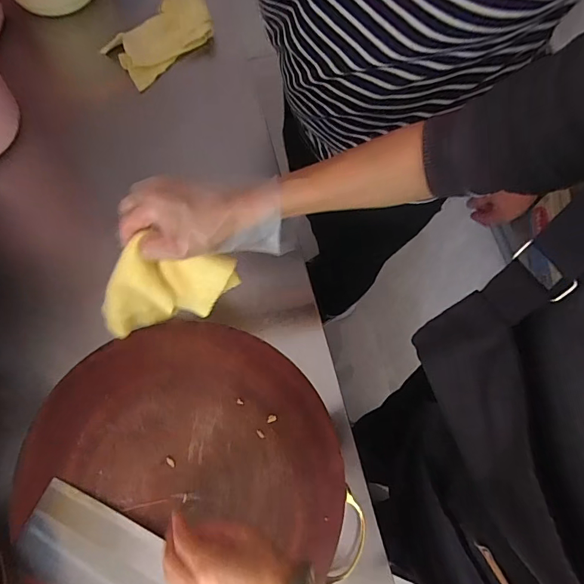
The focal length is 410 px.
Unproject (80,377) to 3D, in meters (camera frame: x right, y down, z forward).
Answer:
(-0.273, 0.110, 0.506)

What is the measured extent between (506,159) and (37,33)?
3.087 ft

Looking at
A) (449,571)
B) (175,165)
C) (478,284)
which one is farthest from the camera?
(478,284)

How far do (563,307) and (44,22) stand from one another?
3.410ft

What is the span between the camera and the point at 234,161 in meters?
1.17

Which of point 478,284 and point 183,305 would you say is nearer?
point 183,305

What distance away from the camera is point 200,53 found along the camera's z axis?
83.9 cm

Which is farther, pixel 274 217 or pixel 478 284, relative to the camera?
pixel 478 284

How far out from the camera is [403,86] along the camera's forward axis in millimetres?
469

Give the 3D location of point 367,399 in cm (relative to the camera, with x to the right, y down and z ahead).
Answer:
(30.7, 45.2, 169.9)

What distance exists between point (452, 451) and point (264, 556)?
0.692ft

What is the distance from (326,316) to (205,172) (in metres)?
0.60

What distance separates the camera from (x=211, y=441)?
1.599 feet

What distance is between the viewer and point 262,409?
0.50 metres

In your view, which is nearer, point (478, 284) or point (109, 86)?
point (109, 86)

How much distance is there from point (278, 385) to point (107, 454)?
0.739ft

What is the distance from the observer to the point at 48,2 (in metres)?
0.85

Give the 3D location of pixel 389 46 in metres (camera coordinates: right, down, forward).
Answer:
(0.092, -0.236, 0.418)

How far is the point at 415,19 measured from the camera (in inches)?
15.08

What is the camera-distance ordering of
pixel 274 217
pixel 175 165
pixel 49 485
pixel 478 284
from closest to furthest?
pixel 274 217 → pixel 49 485 → pixel 175 165 → pixel 478 284

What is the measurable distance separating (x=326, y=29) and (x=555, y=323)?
0.38 m

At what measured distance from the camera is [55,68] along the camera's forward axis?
0.87m

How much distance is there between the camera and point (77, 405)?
0.49 meters
